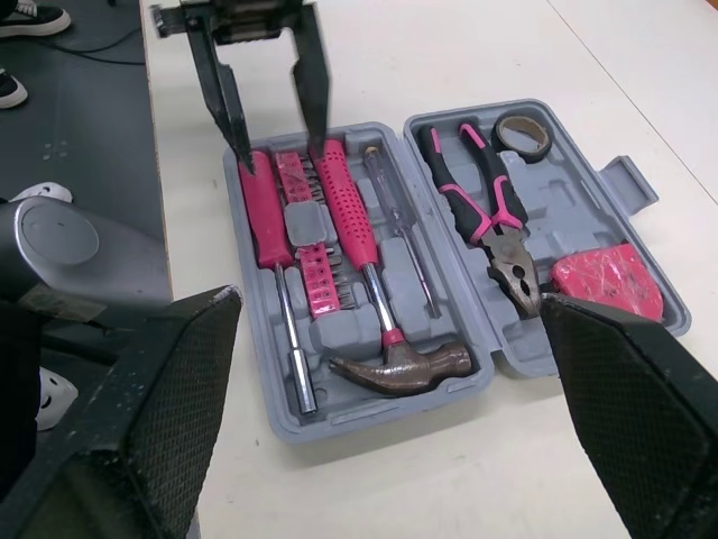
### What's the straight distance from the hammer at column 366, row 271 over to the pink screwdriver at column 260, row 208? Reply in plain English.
The vector from the hammer at column 366, row 271 to the pink screwdriver at column 260, row 208 has a length of 8.0 centimetres.

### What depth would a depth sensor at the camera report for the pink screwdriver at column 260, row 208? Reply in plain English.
The photo places the pink screwdriver at column 260, row 208 at a depth of 27.8 centimetres.

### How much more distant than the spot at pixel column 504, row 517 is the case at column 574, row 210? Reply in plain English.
The case at column 574, row 210 sits deeper in the scene than the spot at pixel column 504, row 517, by 8.0 centimetres.

